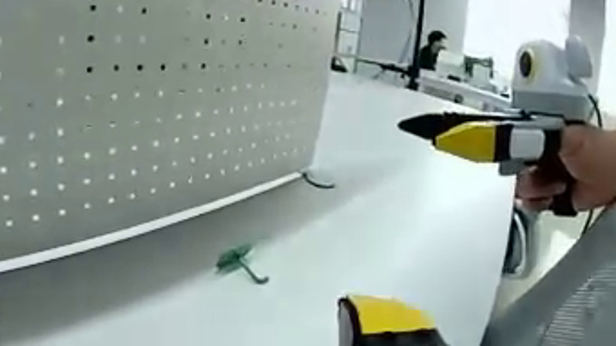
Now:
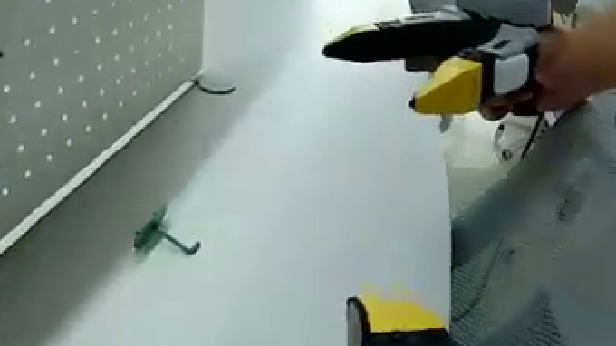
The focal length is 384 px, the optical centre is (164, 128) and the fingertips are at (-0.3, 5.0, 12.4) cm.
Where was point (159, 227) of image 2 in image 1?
[241, 259]
